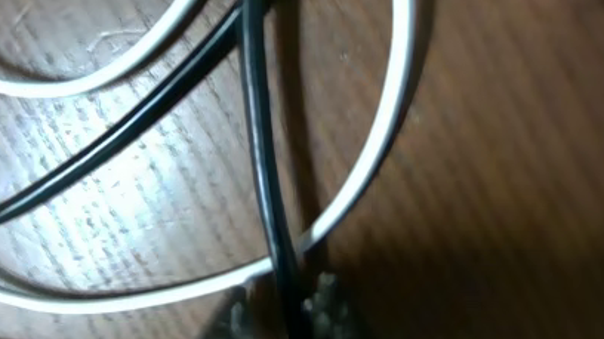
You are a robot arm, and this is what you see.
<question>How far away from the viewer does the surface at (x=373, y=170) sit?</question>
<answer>about 0.092 metres</answer>
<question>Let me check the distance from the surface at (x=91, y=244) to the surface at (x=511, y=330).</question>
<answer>about 0.088 metres</answer>
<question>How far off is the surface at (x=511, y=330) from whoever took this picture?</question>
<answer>about 0.096 metres</answer>
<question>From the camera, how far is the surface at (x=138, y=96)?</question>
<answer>about 0.094 metres</answer>
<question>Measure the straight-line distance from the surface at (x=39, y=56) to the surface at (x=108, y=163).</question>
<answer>about 0.026 metres</answer>
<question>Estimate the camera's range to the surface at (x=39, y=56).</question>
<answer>about 0.095 metres</answer>
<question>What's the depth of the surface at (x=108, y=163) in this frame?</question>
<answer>about 0.098 metres</answer>
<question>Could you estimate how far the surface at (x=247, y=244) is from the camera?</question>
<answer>about 0.099 metres</answer>
